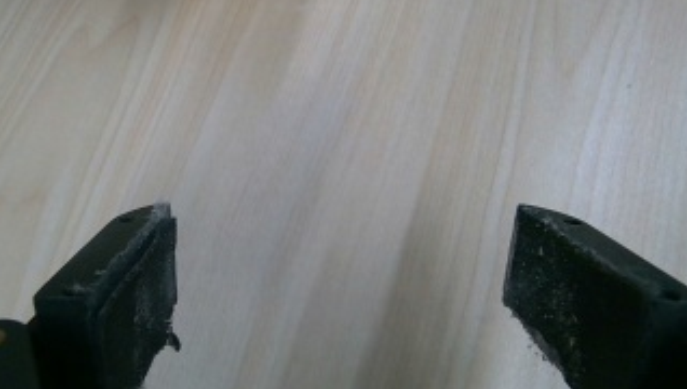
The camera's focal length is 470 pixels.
Please identify which of pixel column 588, row 249 and pixel column 260, row 161 is nearest the camera.

pixel column 588, row 249

Report the depth value at pixel column 212, row 59. Answer in inches. No need to be exact.

7

is pixel column 102, row 357 closer than 1.2 in to the camera

No

